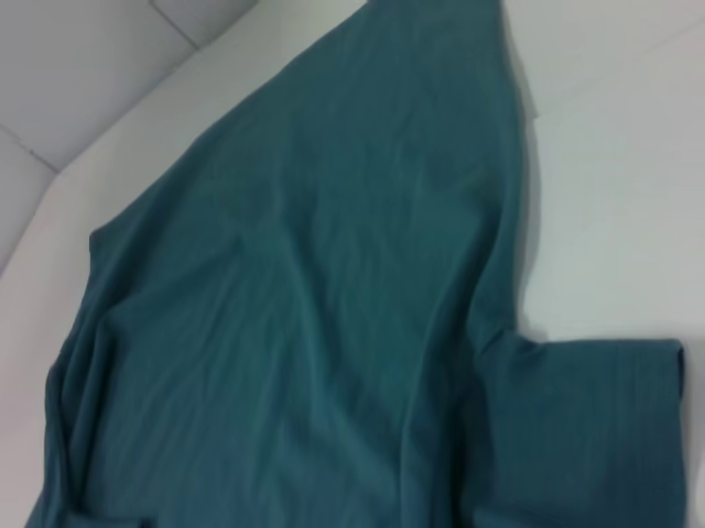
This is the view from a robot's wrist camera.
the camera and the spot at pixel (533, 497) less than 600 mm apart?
Yes
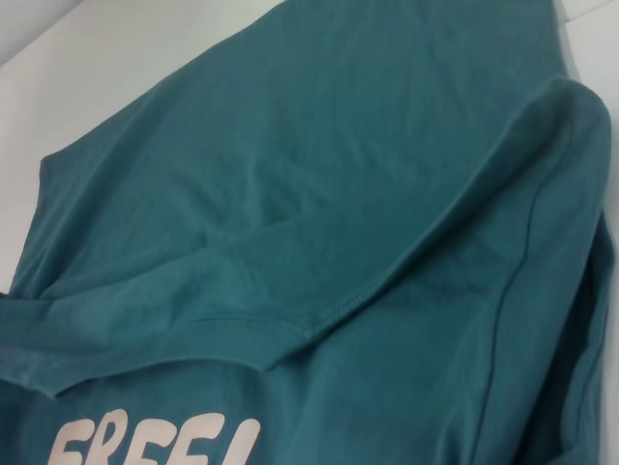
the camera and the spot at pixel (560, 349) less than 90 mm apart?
No
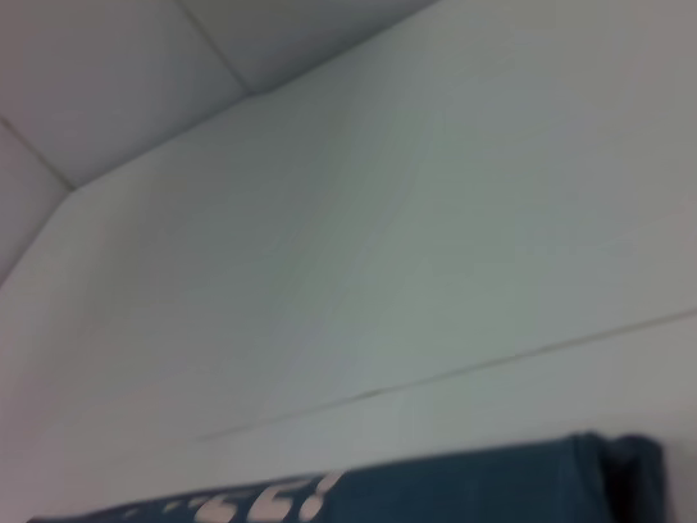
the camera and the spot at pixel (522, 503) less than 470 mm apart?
Yes
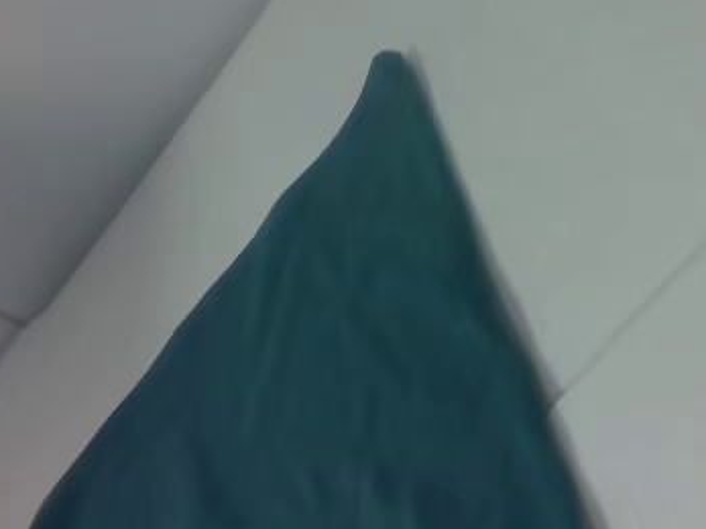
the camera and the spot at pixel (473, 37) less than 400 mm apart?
No
